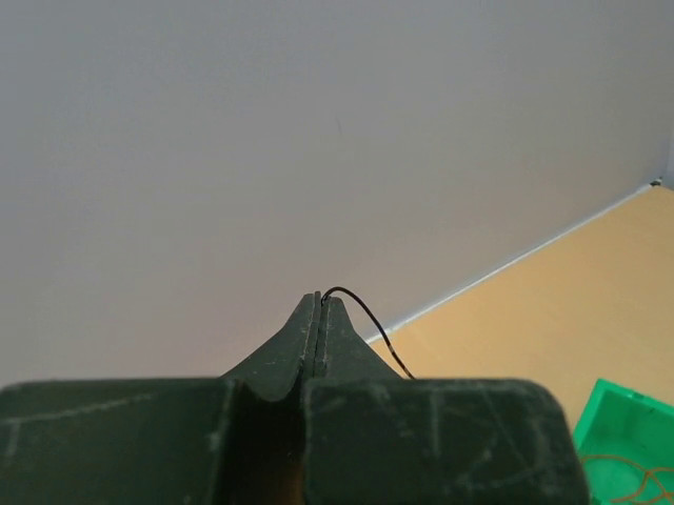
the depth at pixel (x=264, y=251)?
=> 48.9 cm
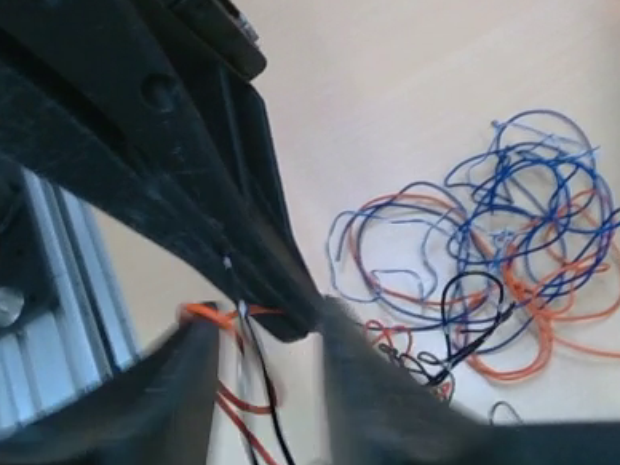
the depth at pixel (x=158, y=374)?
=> 9.5 cm
